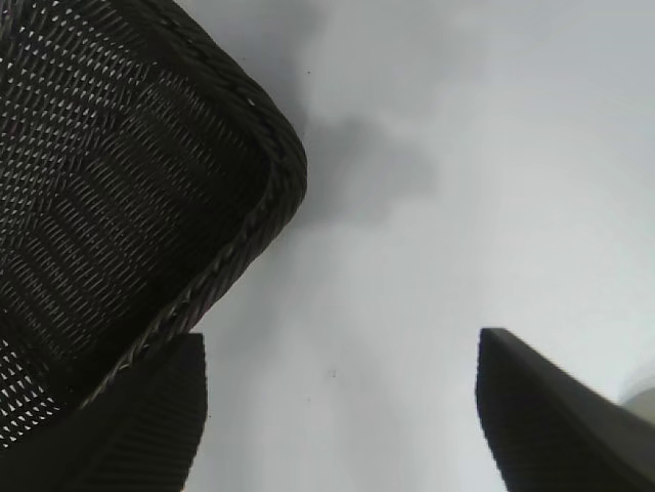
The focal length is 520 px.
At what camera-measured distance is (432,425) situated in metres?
0.297

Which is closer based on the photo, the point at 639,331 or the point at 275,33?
the point at 639,331

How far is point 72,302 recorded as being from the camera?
34.2 cm

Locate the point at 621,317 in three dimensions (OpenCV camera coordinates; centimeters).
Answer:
(15.3, 4.3, 27.8)

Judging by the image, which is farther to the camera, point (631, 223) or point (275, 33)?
point (275, 33)

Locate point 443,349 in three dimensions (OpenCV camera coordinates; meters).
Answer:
(0.064, 0.065, 0.298)

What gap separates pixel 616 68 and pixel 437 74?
0.095 m

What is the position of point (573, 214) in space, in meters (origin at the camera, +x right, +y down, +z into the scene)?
(0.132, -0.011, 0.287)

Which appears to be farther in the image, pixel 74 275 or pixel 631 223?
pixel 74 275

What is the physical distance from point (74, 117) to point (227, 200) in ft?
0.367

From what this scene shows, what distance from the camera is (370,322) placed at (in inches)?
12.15

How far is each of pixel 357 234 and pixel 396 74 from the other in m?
0.098

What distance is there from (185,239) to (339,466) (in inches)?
6.56

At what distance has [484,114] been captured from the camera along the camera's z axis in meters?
0.302

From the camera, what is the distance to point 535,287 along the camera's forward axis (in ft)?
0.948

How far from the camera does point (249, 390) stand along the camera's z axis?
1.062 feet

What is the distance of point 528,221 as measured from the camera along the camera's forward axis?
0.292 meters

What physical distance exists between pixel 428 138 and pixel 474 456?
0.180 m

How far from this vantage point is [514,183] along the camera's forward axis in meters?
0.295

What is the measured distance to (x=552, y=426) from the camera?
0.086 meters

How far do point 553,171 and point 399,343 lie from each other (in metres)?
0.129
